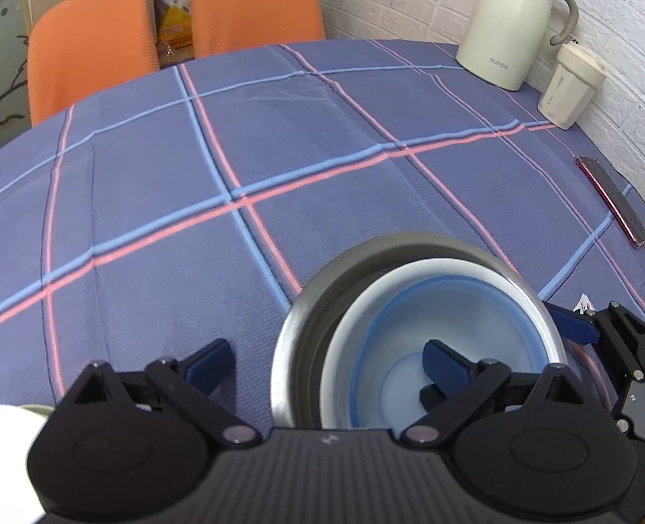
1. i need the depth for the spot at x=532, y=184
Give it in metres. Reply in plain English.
It's about 0.261 m away.
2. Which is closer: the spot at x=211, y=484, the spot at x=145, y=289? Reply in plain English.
The nearer one is the spot at x=211, y=484.
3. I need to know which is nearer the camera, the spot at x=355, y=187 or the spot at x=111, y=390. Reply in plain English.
The closer one is the spot at x=111, y=390.
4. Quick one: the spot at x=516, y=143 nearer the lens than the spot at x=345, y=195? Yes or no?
No
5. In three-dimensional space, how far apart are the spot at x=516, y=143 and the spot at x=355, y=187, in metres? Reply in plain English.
The distance is about 0.238 m.
